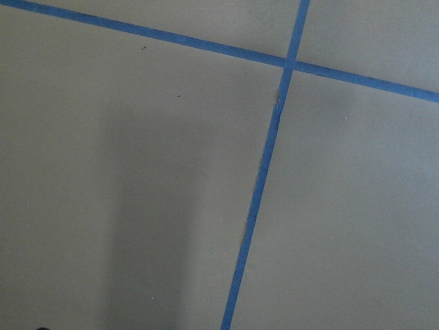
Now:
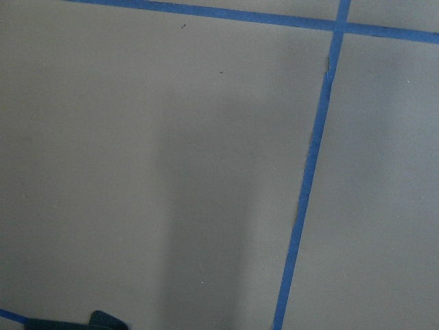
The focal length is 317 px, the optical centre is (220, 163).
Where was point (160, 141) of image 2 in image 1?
[114, 159]
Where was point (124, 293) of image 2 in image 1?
[71, 310]
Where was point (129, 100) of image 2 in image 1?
[84, 116]
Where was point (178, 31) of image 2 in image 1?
[138, 52]
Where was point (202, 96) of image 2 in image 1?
[159, 118]
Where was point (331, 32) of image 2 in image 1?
[282, 68]
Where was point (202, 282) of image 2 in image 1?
[152, 298]
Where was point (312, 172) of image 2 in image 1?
[260, 195]
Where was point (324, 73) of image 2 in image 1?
[274, 105]
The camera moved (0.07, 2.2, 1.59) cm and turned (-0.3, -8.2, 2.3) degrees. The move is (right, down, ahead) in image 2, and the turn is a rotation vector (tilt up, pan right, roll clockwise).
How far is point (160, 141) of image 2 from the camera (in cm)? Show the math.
Same point in image 1: (114, 159)
Lens distortion: small
With the camera's turn undone = (114, 159) rotated by (0.3, 8.2, -2.3) degrees = (162, 161)
Disparity in y = 161 - 141 = 20 px
Pixels from centre = 161 - 163 = -2 px
Depth = (focal length · move down - pixels from centre · move ahead) / disparity = (317 · 2.2 - (-2) · 1.59) / 20 = (697.4 - (-3.18)) / 20 = 700.58 / 20 = 35.0 cm
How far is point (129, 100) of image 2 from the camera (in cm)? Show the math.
Same point in image 1: (84, 116)
Lens distortion: small
With the camera's turn undone = (84, 116) rotated by (0.3, 8.2, -2.3) degrees = (133, 121)
Disparity in y = 121 - 100 = 21 px
Pixels from centre = 121 - 163 = -42 px
Depth = (focal length · move down - pixels from centre · move ahead) / disparity = (317 · 2.2 - (-42) · 1.59) / 21 = (697.4 - (-66.78)) / 21 = 764.18 / 21 = 36.4 cm
